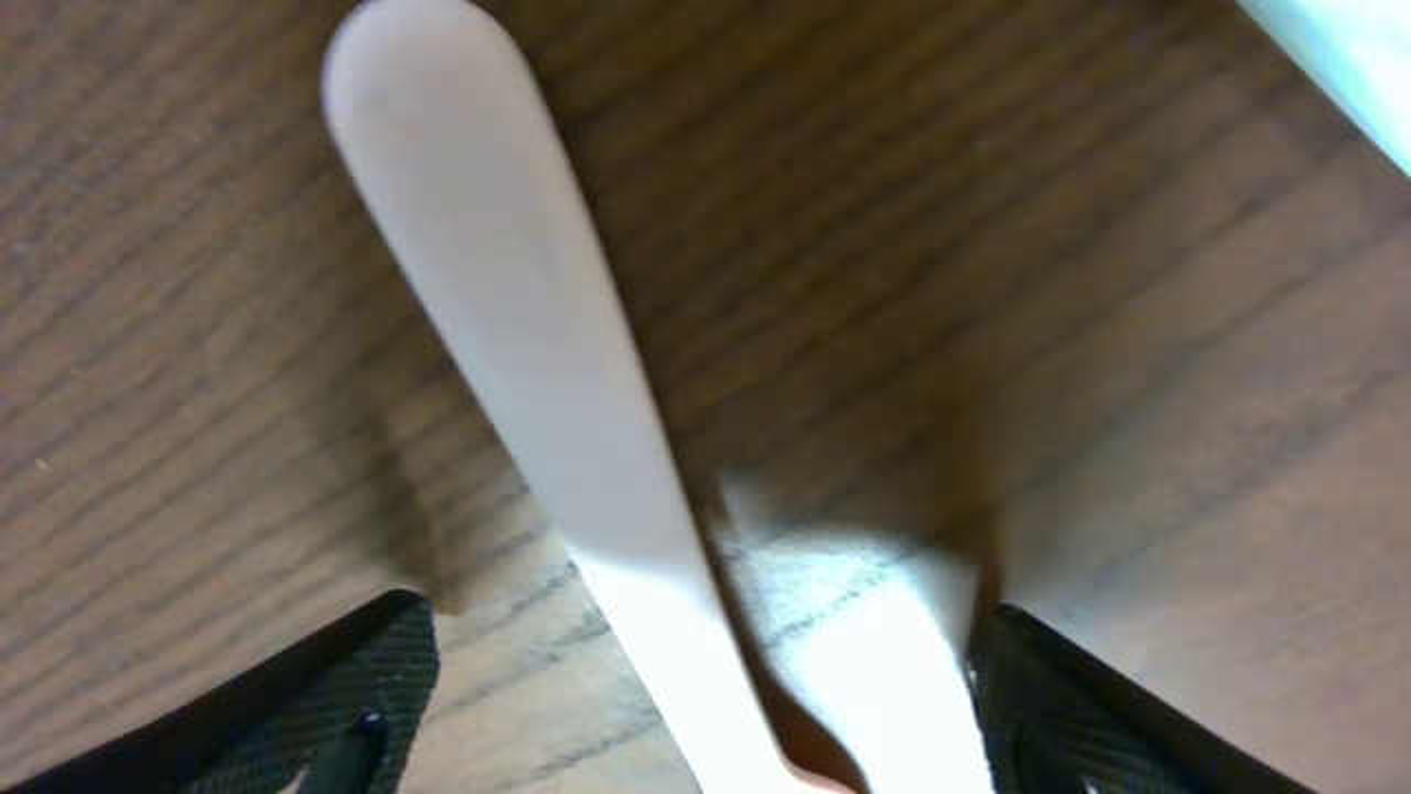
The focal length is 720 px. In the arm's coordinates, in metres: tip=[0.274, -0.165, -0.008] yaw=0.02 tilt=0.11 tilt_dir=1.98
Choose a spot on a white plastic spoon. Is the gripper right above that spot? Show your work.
White plastic spoon: pixel (433, 106)
Going straight down, the gripper lands at: (699, 630)
Error right in the image ≈ -0.030 m
Error up in the image ≈ 0.068 m
Image right, in the arm's axes = (cos(yaw), sin(yaw)) = (cos(0.02), sin(0.02)) = (1.000, 0.020)
Image up, in the arm's axes = (-sin(yaw), cos(yaw)) = (-0.020, 1.000)
Move = error right · image right + error up · image up = -0.030 · (1.000, 0.020) + 0.068 · (-0.020, 1.000) = (-0.031, 0.067) m
New position = tip + move = (0.274, -0.165) + (-0.031, 0.067) = (0.243, -0.098) m
Length of the move = √((-0.031)² + 0.067²) = 0.074 m
Lined up (within 0.02 m)? 0.074 ≥ 0.02, so no
